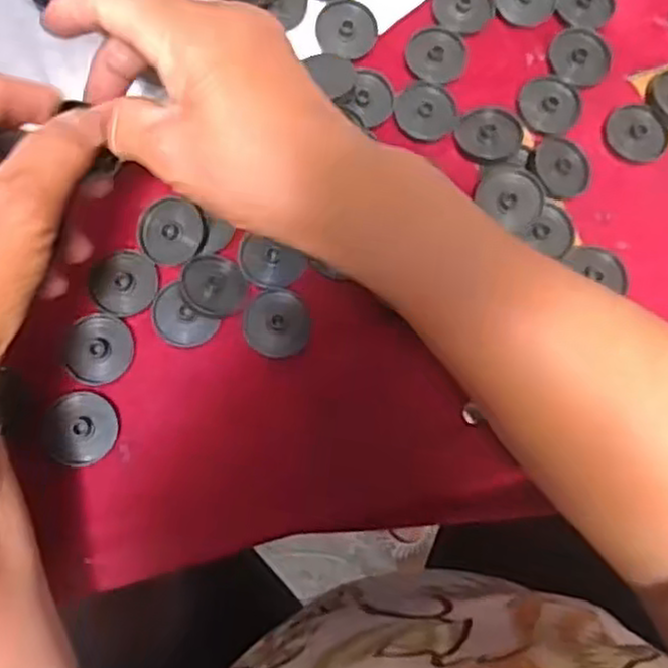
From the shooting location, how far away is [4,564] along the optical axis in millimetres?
253

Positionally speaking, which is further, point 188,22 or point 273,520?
point 273,520

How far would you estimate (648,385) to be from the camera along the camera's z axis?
253 mm

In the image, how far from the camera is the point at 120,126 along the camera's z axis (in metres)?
0.265

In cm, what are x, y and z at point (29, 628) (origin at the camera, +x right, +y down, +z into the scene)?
(-10.9, 10.5, 25.8)

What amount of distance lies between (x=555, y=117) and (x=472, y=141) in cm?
4.8

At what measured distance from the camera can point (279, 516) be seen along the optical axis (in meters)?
0.370

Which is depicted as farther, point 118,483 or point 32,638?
point 118,483

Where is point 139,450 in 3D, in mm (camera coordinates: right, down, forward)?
(-91, 54, 337)

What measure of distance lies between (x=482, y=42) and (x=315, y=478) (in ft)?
0.818

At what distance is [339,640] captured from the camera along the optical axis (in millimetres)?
350

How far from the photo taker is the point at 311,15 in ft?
1.276

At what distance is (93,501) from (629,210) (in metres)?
0.300

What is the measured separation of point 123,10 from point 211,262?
0.127 m

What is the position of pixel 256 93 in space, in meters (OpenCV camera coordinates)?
(-0.027, -0.081, 0.246)

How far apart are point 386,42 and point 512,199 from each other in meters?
0.110

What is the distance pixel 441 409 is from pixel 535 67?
19.4 centimetres

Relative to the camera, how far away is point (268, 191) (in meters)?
0.252

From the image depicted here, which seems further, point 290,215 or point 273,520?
point 273,520

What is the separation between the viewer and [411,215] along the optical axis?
0.258 m

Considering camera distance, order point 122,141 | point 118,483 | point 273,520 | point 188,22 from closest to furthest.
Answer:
1. point 188,22
2. point 122,141
3. point 118,483
4. point 273,520

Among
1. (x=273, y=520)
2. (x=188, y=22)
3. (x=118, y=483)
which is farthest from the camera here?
(x=273, y=520)

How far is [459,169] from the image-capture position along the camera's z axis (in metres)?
0.380
